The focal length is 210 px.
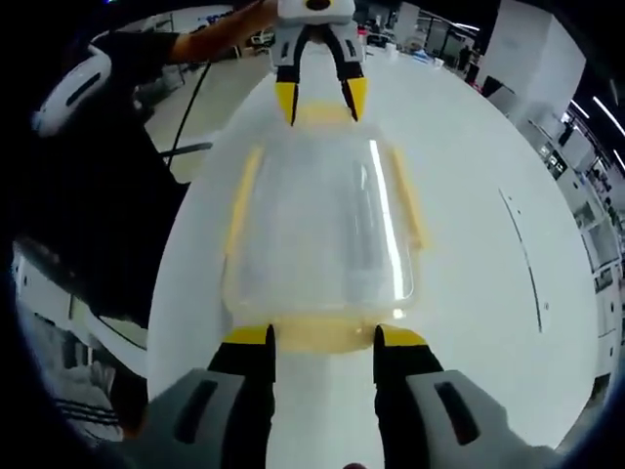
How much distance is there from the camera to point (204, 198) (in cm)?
25.0

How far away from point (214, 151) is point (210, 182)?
7.8cm

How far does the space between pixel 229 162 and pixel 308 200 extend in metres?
0.152

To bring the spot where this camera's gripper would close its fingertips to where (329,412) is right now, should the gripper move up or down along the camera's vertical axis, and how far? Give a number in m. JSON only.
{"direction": "down", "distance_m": 0.110}

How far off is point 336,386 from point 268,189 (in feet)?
0.792

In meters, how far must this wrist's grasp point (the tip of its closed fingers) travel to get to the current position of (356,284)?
0.081

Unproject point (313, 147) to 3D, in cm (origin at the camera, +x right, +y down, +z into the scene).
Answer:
(-1.7, -14.1, 30.1)

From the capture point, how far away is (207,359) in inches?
6.18

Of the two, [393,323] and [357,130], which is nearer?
[393,323]

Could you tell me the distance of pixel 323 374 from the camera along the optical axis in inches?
6.34

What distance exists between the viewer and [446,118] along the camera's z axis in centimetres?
42.9

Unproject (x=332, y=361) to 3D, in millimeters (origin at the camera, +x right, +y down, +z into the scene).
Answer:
(7, 116, 168)

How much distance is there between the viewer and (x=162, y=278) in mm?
192

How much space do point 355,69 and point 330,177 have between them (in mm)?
148

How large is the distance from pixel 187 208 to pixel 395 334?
28.7 cm

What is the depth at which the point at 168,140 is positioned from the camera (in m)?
1.645

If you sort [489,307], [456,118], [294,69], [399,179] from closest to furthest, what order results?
1. [294,69]
2. [489,307]
3. [399,179]
4. [456,118]

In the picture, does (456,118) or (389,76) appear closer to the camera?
(456,118)

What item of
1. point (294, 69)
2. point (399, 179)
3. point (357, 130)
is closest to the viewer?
point (294, 69)

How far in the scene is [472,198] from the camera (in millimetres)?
280

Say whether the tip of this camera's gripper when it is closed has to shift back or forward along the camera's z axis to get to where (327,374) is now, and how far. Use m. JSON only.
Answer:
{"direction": "forward", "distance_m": 0.033}

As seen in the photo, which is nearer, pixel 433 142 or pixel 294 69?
pixel 294 69

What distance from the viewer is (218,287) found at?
0.640 feet

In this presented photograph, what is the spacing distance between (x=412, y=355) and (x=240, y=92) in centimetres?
322.4

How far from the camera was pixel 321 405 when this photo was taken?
0.478 ft

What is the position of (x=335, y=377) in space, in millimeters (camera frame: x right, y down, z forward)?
(10, 131, 160)

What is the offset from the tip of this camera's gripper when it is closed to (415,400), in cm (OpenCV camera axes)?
(1.7, -0.4, -8.3)
